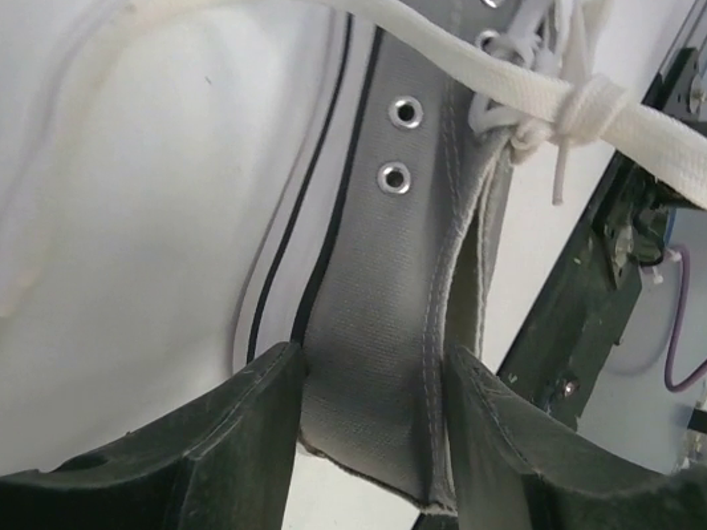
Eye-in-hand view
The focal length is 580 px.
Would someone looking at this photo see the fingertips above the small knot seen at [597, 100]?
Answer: no
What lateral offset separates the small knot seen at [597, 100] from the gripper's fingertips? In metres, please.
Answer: right by 0.05
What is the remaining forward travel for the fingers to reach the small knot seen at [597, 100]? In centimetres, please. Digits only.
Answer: 3
